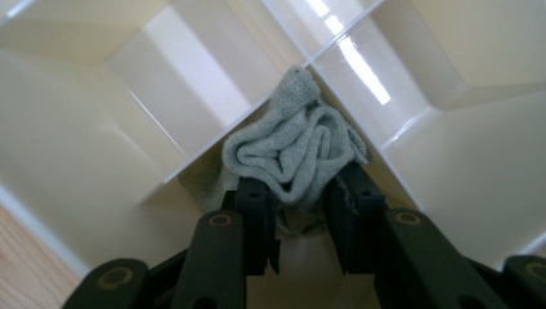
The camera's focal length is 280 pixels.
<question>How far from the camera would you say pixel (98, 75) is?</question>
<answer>119 millimeters</answer>
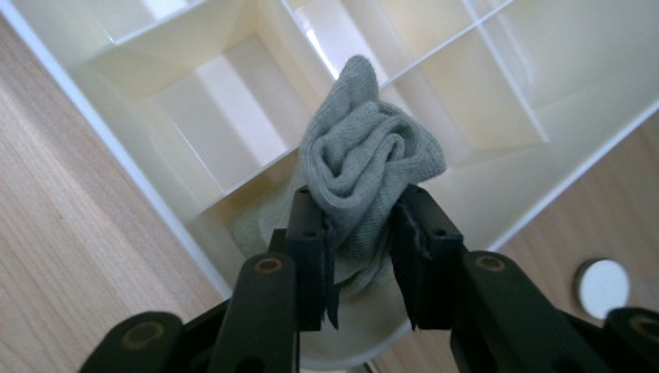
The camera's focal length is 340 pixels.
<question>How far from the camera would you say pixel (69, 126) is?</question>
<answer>144 millimeters</answer>
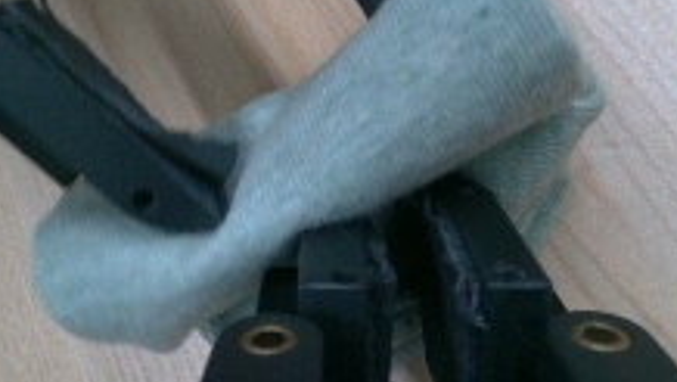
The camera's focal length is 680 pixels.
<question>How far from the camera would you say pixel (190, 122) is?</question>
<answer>142 millimeters</answer>
